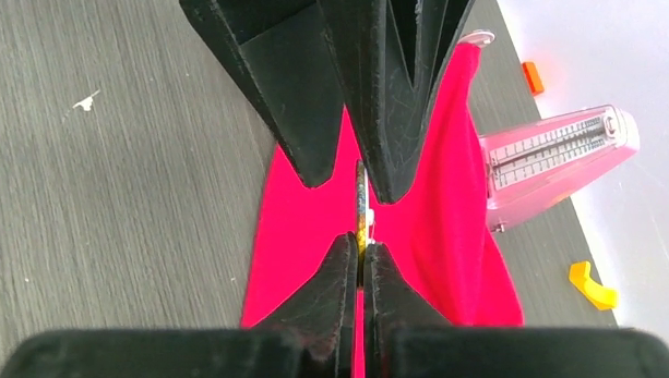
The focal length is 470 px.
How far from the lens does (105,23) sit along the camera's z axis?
384 mm

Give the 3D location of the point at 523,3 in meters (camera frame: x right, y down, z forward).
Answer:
(0.297, -0.292, 0.723)

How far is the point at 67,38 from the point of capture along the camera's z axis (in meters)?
0.36

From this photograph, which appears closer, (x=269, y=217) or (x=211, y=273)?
(x=211, y=273)

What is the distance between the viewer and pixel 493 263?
0.46 metres

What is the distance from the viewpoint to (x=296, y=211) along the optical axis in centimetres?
41.2

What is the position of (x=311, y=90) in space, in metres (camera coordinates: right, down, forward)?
(-0.008, -0.036, 0.175)

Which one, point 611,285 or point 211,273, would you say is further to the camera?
point 611,285

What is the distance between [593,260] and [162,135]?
0.60m

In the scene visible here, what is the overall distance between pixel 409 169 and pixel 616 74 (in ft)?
2.01

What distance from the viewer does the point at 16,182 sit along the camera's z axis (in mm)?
318

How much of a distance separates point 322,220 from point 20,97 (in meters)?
0.24

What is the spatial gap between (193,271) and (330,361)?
0.33 m

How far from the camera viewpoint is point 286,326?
80 mm

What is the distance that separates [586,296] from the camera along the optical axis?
611 mm

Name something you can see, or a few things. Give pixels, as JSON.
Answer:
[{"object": "brooch", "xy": [360, 208]}]

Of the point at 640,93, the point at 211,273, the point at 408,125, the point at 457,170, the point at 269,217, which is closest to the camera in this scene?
the point at 408,125

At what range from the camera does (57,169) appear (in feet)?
1.09
